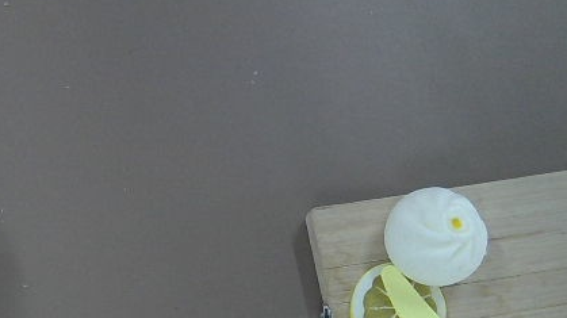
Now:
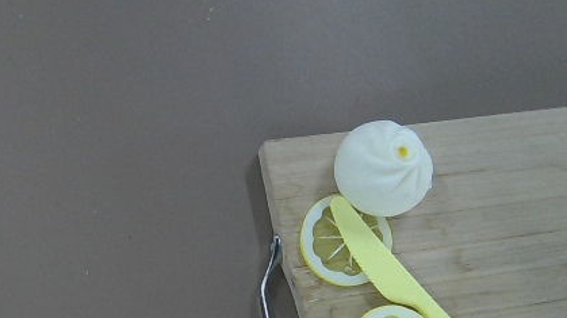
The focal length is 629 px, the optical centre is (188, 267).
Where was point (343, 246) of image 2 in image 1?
[394, 317]
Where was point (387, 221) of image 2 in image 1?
[441, 289]
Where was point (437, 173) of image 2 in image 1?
[493, 237]
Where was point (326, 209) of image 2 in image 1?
[377, 278]
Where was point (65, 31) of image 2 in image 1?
[111, 101]
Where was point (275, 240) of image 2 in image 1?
[324, 310]
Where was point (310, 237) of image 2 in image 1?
[361, 308]
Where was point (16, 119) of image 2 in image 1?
[65, 192]
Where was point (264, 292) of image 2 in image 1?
out of view
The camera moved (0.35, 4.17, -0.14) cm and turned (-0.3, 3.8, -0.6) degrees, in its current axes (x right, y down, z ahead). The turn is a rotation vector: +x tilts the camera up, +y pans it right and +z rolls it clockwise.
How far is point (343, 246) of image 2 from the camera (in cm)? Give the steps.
Match in image 1: (394, 317)
Lens distortion: small
Without the rotation = (394, 317) rotated by (0.3, -3.8, 0.6) degrees = (348, 315)
Disparity in y = 315 - 246 = 69 px
Pixels from centre = 315 - 267 = 48 px
Depth = (focal length * move down - pixels from centre * move ahead) / disparity = (629 * 4.17 - 48 * (-0.14)) / 69 = (2622.93 - (-6.72)) / 69 = 2629.65 / 69 = 38.1 cm
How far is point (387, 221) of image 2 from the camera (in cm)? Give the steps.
Match in image 1: (441, 289)
Lens distortion: small
Without the rotation = (441, 289) rotated by (0.3, -3.8, 0.6) degrees = (393, 288)
Disparity in y = 288 - 221 = 67 px
Pixels from centre = 288 - 267 = 21 px
Depth = (focal length * move down - pixels from centre * move ahead) / disparity = (629 * 4.17 - 21 * (-0.14)) / 67 = (2622.93 - (-2.94)) / 67 = 2625.87 / 67 = 39.2 cm
